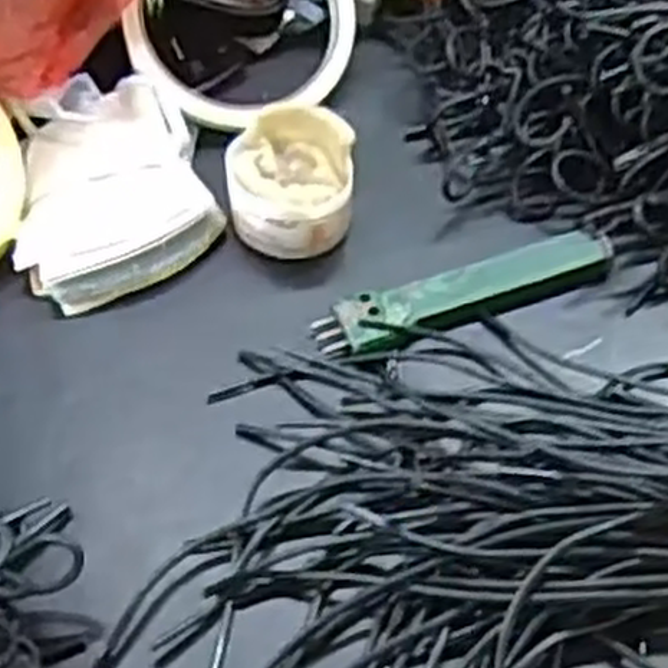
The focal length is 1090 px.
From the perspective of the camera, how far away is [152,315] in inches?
15.38

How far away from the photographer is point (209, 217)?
40.3 centimetres

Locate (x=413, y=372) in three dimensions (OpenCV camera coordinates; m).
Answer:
(0.026, 0.013, 0.366)

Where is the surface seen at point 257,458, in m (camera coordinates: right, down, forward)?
(-0.025, 0.041, 0.354)

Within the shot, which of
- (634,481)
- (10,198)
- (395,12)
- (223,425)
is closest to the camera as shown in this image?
(634,481)

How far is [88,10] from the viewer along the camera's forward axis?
41.6cm

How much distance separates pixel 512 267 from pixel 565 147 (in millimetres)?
62

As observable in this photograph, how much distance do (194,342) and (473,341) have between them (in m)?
0.10

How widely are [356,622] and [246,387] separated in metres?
0.09

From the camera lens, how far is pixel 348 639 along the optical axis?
31.0 centimetres

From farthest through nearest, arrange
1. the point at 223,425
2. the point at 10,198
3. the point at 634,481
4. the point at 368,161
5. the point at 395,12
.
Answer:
the point at 395,12, the point at 368,161, the point at 10,198, the point at 223,425, the point at 634,481

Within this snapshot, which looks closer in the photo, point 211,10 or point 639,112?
point 639,112

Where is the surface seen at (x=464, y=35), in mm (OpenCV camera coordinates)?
(54, -122, 459)

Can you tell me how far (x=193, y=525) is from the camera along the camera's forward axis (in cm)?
33.8

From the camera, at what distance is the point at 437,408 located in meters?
0.35

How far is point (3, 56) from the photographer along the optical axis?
1.308 feet

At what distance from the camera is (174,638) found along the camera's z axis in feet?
1.01

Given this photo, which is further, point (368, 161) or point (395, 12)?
point (395, 12)

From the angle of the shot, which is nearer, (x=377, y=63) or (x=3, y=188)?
(x=3, y=188)

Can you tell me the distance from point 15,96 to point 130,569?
18.9 centimetres

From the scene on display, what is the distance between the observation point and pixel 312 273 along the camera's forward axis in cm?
40.8

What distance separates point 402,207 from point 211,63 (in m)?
0.11
